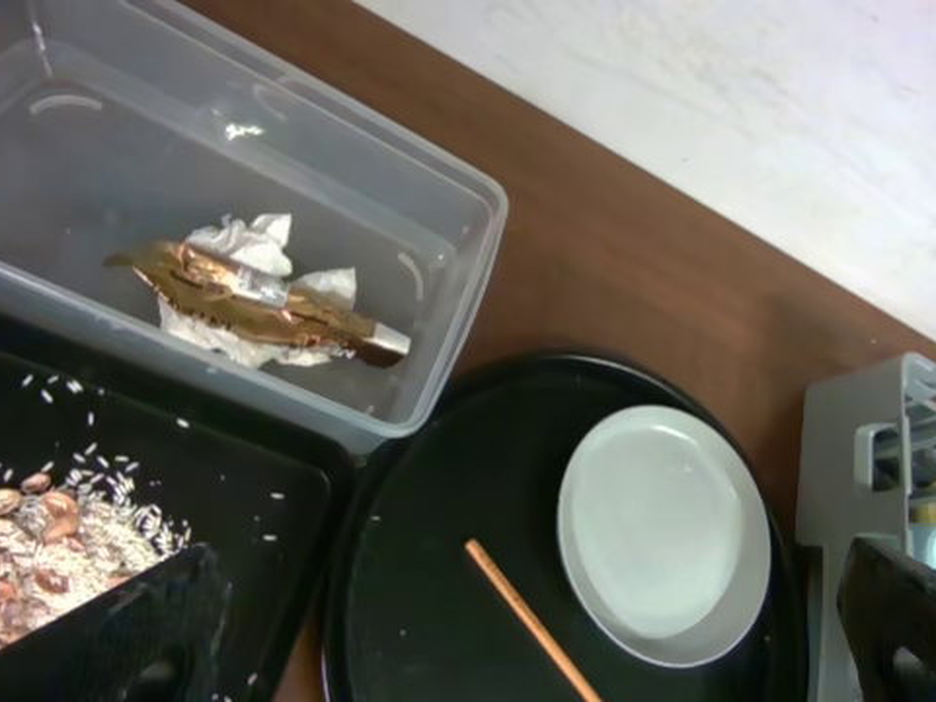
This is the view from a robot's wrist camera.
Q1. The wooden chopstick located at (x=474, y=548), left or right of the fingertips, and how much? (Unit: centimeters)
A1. About 4.5cm left.

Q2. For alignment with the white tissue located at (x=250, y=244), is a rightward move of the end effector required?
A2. no

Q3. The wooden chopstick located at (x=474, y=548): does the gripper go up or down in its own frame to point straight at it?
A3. The gripper should go down.

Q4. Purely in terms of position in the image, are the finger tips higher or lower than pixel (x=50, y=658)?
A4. The finger tips are higher in the image.

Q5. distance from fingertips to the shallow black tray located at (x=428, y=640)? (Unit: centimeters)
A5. Looks like 34.2cm.

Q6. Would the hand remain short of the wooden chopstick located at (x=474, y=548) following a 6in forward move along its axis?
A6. yes

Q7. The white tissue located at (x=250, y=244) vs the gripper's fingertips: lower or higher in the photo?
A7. The white tissue located at (x=250, y=244) is higher in the photo.

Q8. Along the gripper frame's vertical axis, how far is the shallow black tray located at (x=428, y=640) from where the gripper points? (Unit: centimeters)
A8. Shift 26.4cm down.

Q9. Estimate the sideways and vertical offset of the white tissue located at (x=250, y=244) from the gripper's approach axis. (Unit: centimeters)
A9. It's 17.6cm left and 3.7cm down.

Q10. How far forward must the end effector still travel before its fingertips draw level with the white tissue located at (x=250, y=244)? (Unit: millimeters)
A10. 300mm ahead.

